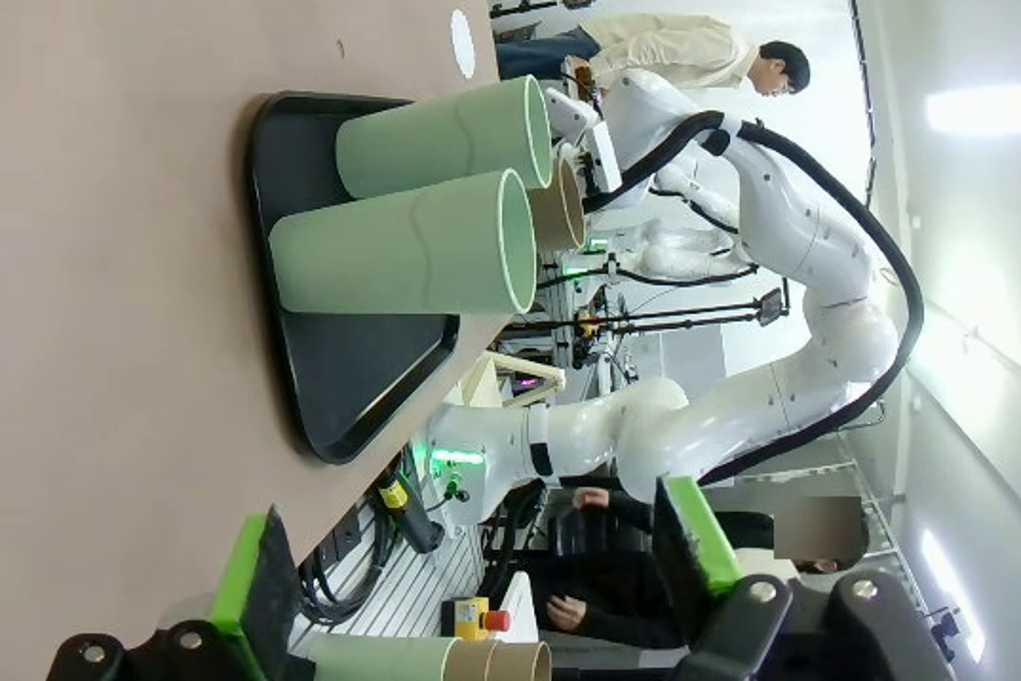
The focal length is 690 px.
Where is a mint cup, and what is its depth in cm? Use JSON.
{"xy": [489, 128], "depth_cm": 46.0}
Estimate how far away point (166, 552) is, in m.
0.294
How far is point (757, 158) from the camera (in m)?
0.767
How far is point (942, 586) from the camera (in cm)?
300.7
